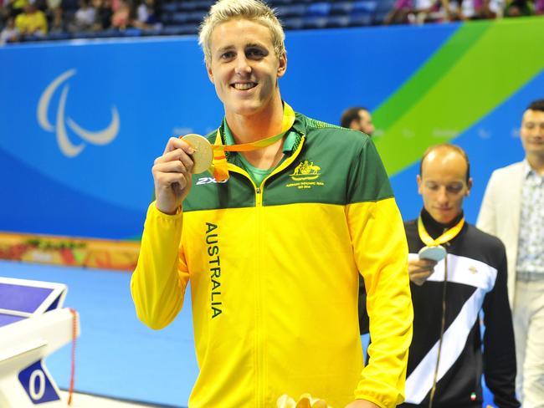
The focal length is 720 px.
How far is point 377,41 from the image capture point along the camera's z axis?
814 cm

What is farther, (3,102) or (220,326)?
(3,102)

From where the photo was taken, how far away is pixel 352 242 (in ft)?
6.46

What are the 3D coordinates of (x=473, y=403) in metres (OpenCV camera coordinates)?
(0.76, 0.75, 2.73)

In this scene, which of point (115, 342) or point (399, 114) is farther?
point (399, 114)

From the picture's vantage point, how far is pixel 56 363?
6160mm

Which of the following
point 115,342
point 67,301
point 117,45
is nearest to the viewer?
point 115,342

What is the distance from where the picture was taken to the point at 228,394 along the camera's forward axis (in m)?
1.97

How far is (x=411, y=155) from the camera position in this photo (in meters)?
8.09

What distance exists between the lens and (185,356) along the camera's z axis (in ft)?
20.5

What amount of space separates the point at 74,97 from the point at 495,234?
705 cm

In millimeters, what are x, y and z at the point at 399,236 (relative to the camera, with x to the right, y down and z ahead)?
(343, 87, 1947)

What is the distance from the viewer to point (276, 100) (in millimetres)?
2053

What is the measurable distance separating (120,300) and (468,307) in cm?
602

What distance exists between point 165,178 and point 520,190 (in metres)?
3.39

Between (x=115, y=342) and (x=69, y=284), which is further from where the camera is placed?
(x=69, y=284)

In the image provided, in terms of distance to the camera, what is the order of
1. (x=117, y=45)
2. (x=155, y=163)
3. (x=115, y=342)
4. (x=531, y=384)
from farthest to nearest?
(x=117, y=45), (x=115, y=342), (x=531, y=384), (x=155, y=163)

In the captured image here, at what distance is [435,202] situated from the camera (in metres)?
2.98

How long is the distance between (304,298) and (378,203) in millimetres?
321

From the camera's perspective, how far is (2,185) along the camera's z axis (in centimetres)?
1092

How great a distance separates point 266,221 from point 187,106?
7.62m

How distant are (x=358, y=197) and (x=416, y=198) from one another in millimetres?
6377

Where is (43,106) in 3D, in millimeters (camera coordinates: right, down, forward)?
(-3274, -1400, 10398)
